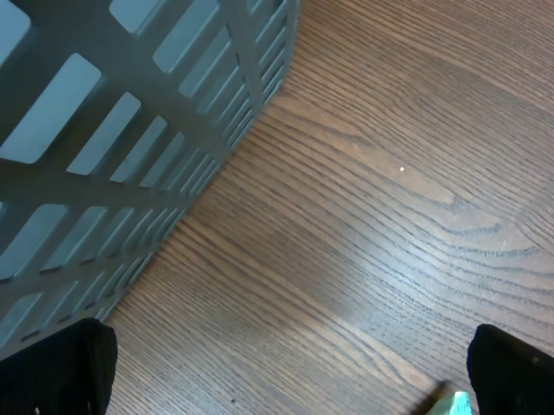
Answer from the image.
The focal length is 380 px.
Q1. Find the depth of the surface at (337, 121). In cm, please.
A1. 28.7 cm

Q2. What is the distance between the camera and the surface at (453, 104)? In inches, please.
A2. 11.0 in

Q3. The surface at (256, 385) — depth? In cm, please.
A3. 27.9 cm

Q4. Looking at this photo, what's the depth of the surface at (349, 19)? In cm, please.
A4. 29.2 cm

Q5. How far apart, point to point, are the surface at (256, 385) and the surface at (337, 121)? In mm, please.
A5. 209 mm

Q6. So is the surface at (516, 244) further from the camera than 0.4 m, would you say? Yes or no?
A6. No

